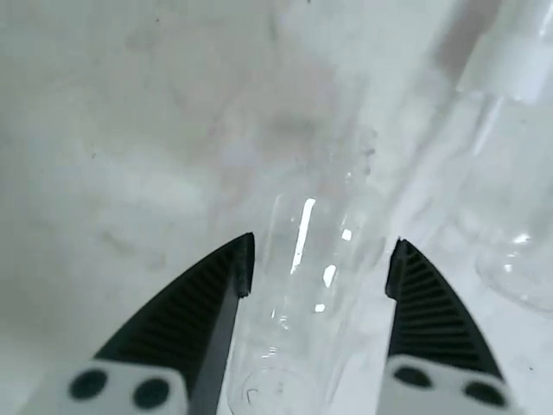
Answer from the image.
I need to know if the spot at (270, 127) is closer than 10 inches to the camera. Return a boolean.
true

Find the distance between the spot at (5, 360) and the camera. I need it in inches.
That's 6.9 inches.

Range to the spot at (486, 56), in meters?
I'd estimate 0.127 meters.

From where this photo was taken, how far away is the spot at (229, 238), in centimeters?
15.5 centimeters.

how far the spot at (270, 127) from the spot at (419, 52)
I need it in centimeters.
About 5.6 centimeters apart.

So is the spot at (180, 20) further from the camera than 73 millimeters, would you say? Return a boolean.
true

